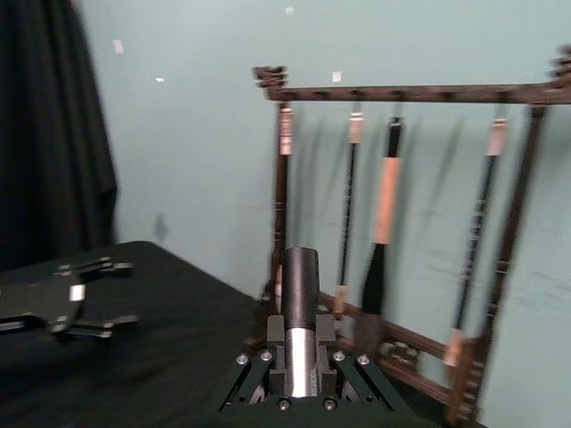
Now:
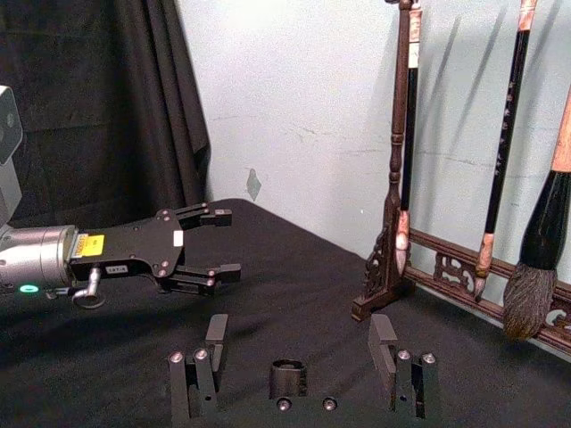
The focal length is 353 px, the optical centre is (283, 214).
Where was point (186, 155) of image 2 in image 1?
[91, 196]
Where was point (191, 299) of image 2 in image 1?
[88, 348]
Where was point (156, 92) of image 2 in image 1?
[61, 132]
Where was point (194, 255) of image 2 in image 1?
[96, 303]
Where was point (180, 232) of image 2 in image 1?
[79, 286]
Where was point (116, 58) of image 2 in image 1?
[17, 95]
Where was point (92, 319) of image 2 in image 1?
out of view
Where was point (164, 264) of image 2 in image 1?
[60, 319]
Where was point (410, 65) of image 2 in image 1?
[282, 152]
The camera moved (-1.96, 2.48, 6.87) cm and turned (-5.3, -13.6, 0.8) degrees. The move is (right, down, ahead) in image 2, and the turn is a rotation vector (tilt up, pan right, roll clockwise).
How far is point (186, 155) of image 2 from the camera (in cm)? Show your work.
Same point in image 1: (91, 196)
Lens distortion: small
With the camera's turn undone = (91, 196) rotated by (5.3, 13.6, -0.8) degrees = (187, 168)
Disparity in y = 168 − 155 = 13 px
Pixels from centre = 168 − 214 = -46 px
Depth = (focal length × move down − pixels from centre × move ahead) ÷ disparity = (353 × 2.48 − (-46) × 6.87) ÷ 13 = (875.44 − (-316.02)) ÷ 13 = 1191.46 ÷ 13 = 91.7 cm
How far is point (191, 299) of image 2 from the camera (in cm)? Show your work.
Same point in image 1: (88, 348)
Lens distortion: small
With the camera's turn undone = (88, 348) rotated by (5.3, 13.6, -0.8) degrees = (192, 303)
Disparity in y = 303 − 299 = 4 px, too small to triangulate
Depth by eye ≈ 46.2 cm
